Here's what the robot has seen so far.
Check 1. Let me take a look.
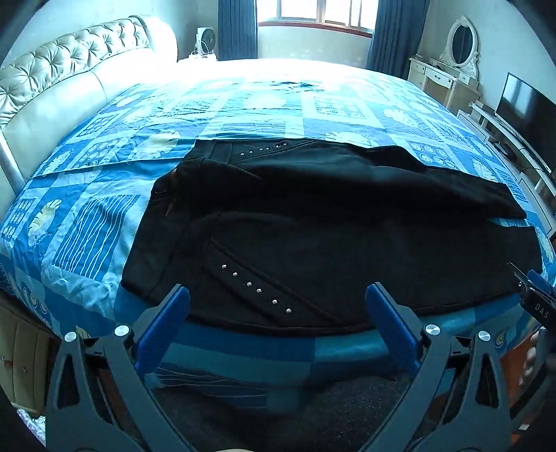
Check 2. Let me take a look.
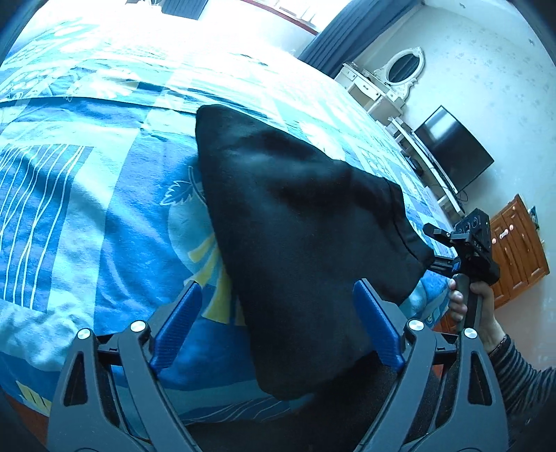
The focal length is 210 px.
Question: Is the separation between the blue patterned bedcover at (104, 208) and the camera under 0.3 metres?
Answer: yes

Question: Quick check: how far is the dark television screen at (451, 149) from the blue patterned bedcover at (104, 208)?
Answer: approximately 2.334 metres

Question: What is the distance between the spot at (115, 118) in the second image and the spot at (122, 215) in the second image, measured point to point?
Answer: approximately 0.144 metres

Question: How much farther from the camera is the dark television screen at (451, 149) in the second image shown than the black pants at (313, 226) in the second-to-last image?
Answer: 1.194 metres

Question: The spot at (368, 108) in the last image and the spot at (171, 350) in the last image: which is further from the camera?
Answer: the spot at (368, 108) in the last image

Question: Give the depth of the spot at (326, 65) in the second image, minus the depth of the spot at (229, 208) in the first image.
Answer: 2.213 metres

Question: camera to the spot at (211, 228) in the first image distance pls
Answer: approximately 0.237 metres

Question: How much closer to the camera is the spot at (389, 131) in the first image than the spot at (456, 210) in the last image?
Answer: 0.837 metres

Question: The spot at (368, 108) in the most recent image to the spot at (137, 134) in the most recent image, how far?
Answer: approximately 2.644 metres

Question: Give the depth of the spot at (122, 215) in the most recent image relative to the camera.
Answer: approximately 0.129 metres

